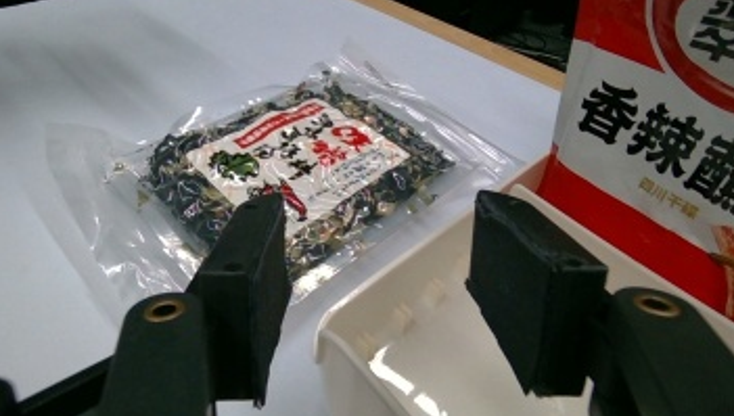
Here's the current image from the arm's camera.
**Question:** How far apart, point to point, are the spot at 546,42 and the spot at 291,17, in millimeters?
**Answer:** 1788

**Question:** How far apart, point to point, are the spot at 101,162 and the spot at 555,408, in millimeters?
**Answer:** 317

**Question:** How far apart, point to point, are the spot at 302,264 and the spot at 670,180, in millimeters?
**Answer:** 180

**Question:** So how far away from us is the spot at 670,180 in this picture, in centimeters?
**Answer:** 20.4

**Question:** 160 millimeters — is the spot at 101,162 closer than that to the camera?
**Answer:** no

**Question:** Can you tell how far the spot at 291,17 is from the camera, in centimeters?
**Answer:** 49.5

